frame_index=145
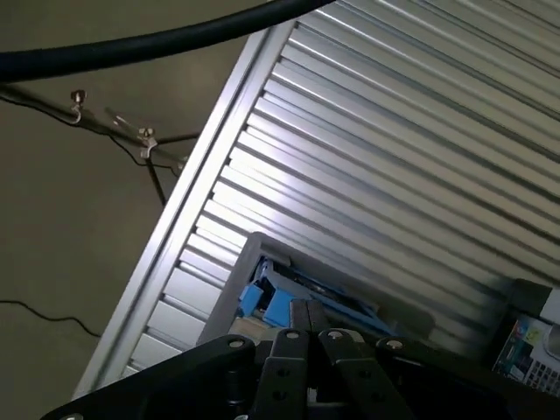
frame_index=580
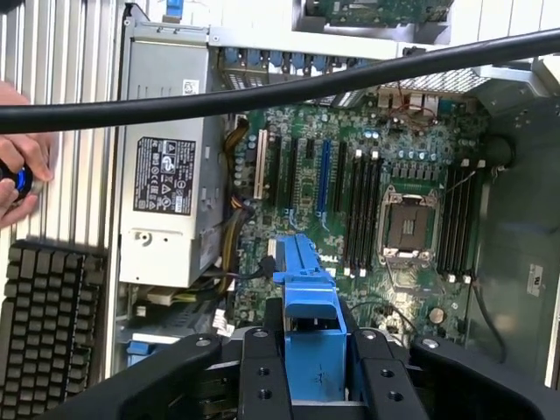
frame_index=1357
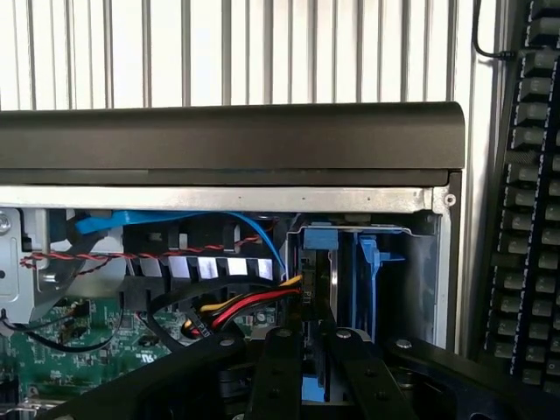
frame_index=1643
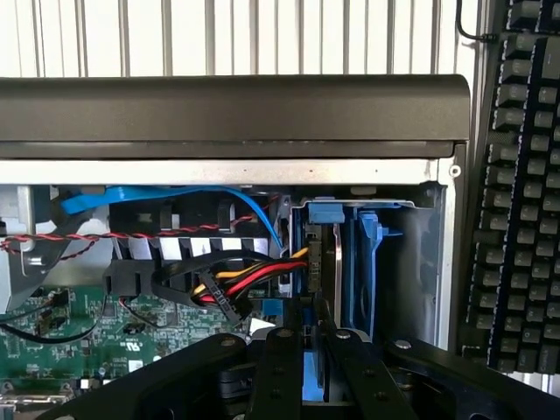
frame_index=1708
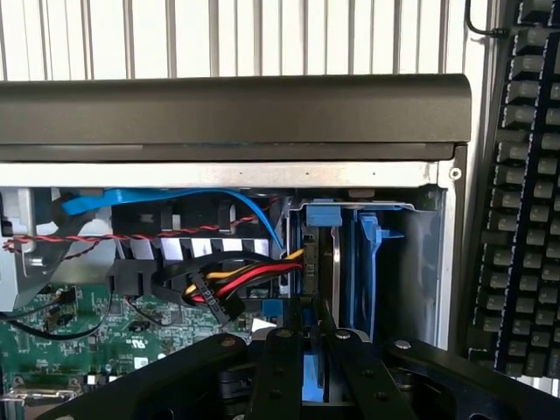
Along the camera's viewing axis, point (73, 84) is 6.1 in out.
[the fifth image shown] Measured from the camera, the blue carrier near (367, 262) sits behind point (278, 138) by 2.0 in.
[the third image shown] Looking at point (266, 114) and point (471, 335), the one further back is point (471, 335).
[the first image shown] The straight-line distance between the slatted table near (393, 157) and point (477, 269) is 5.9 in.
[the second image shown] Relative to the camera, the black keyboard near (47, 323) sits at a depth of 17.5 in.
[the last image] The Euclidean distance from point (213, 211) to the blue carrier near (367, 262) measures 3.9 in.
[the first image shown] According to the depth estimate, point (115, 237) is 48.0 in from the camera.
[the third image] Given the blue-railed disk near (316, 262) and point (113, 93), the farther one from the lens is point (113, 93).
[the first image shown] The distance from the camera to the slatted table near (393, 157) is 14.3 in.
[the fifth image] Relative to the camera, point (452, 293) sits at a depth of 5.9 in.
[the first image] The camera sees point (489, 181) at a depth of 14.3 in.
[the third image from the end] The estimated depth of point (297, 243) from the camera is 7.1 in.
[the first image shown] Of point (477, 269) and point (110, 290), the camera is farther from point (110, 290).
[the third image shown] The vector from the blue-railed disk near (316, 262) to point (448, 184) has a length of 2.8 in.
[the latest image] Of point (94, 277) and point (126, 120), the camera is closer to point (126, 120).
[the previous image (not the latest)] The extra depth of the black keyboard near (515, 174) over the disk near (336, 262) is 4.4 in.
